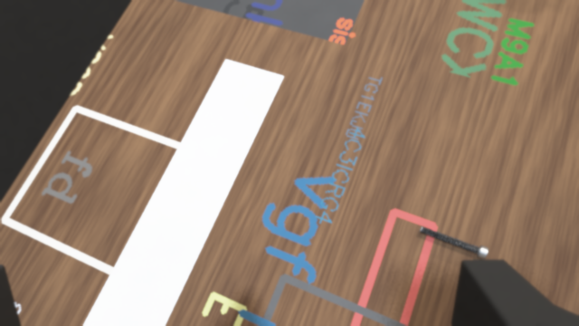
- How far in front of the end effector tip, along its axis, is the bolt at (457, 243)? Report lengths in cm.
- Estimated 10.1 cm.
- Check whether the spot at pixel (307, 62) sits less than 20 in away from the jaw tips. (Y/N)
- Y
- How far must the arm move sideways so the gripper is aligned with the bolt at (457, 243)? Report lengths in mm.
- My estimate is 94 mm right.
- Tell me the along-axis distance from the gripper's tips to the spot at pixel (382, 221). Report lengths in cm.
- Roughly 11.7 cm.
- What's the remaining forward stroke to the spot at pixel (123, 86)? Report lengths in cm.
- Roughly 19.6 cm ahead of the tips.
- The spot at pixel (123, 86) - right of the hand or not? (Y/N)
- N
